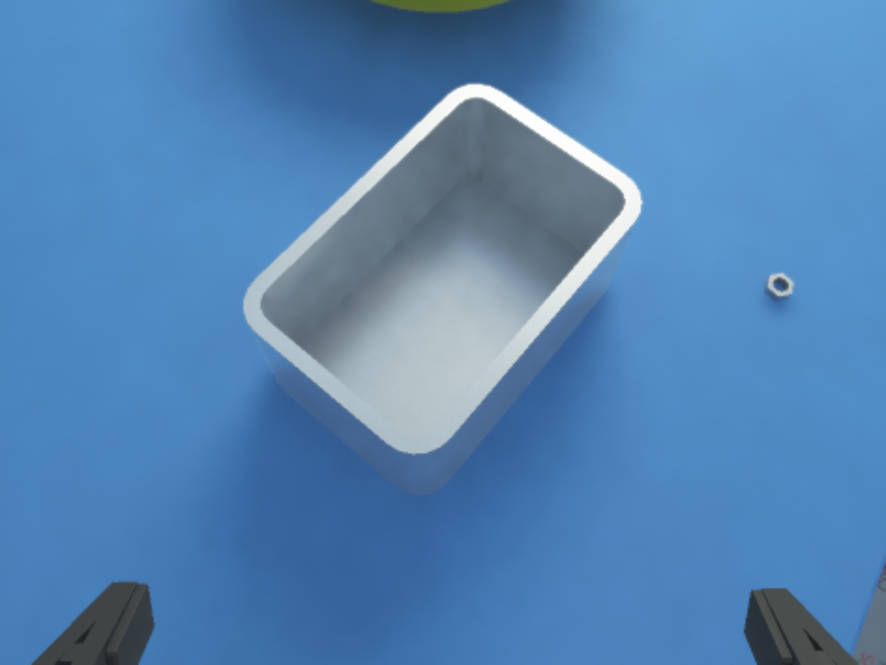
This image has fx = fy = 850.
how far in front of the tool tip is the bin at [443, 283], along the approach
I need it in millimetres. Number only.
209
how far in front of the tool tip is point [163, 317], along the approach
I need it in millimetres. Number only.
198
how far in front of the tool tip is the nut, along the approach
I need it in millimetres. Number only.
213
